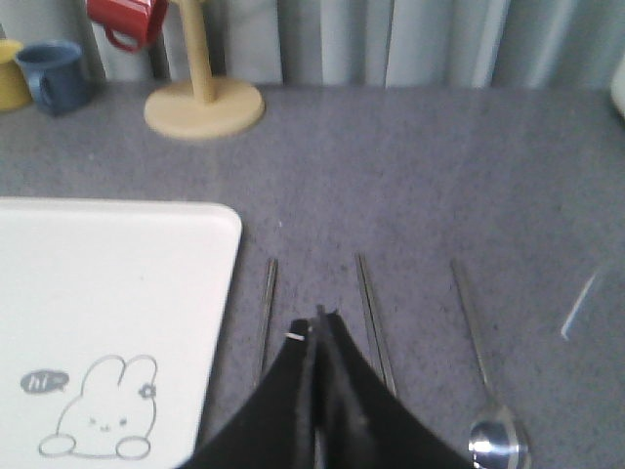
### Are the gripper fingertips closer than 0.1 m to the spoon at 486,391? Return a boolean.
False

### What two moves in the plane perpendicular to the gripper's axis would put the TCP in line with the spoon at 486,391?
The alignment correction needed for the spoon at 486,391 in the end effector's frame is 0.116 m right and 0.151 m down.

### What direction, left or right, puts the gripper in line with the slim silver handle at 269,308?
With respect to the fingers, the slim silver handle at 269,308 is located on the left.

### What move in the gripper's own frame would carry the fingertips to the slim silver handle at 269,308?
The hand-frame displacement from the fingertips to the slim silver handle at 269,308 is 0.036 m left, 0.124 m down and 0.232 m forward.

